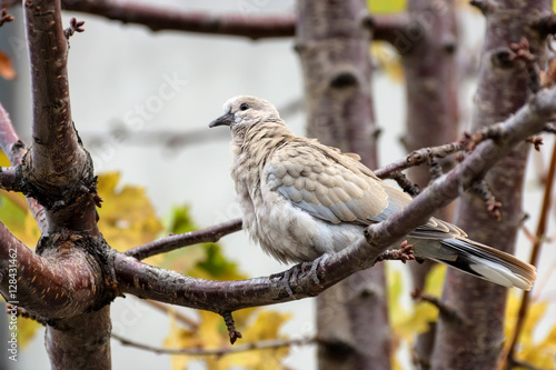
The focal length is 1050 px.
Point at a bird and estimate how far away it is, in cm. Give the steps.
Location: (334, 200)
Endpoints: (209, 127), (529, 289)
Span in pixels = √((529 - 209)² + (289 - 127)²) = 359 px
Physical span ≈ 29.0 cm
Distance = focal length · physical span / span in pixels = 1050 · 29.0 / 359 = 84.8 cm
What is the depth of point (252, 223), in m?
0.865
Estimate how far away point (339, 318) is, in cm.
109.4
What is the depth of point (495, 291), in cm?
96.3
